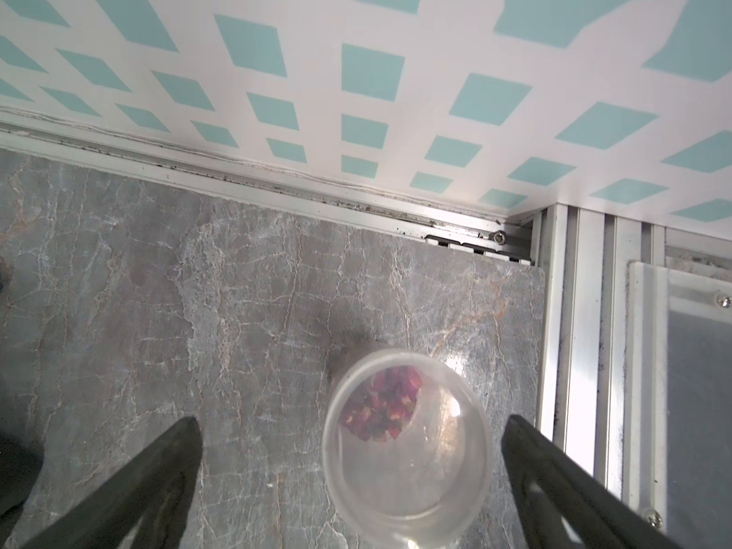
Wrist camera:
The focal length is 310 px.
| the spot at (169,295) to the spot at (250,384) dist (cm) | 8 |
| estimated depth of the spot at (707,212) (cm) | 22 |
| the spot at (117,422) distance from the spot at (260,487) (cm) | 10 |
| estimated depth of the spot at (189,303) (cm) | 21 |
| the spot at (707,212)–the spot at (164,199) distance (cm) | 39 |
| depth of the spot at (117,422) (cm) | 20 |
